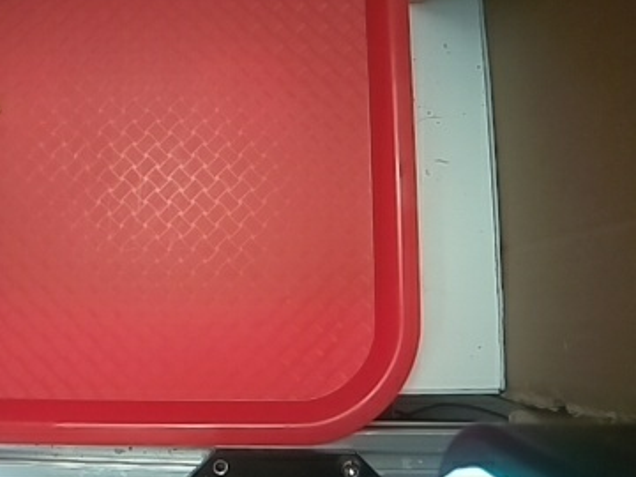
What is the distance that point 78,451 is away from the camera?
0.259m

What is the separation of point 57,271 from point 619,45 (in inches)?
9.79

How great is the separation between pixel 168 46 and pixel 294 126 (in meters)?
0.075

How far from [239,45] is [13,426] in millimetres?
214

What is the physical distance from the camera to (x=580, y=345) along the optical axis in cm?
25.3

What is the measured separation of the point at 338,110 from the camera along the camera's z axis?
297 mm

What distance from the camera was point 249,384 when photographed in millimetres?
271

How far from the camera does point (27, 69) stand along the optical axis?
274 millimetres

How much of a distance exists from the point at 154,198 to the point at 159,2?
0.102 m

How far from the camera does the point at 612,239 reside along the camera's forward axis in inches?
9.25

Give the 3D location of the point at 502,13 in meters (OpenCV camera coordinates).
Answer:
(0.089, -0.109, 0.302)

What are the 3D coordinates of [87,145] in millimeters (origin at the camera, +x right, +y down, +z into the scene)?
(-111, -46, 274)

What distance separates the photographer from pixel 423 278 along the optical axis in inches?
11.72

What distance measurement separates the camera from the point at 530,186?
0.285 metres

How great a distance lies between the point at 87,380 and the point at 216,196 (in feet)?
0.353

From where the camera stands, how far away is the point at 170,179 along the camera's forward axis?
0.914 feet

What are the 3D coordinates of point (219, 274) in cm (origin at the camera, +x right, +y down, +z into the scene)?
(-4.6, 1.7, 27.6)

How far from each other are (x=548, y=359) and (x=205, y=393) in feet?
0.502
